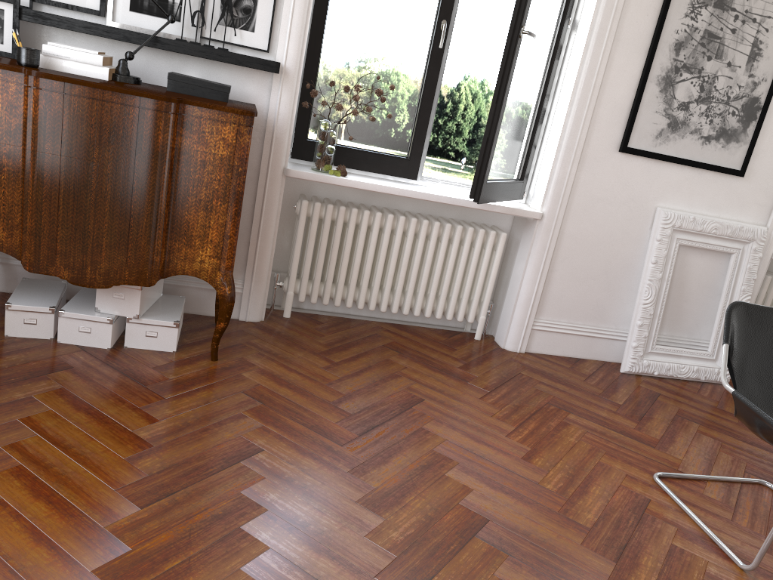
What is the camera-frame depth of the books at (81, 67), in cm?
298.3
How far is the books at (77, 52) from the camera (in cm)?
297.3
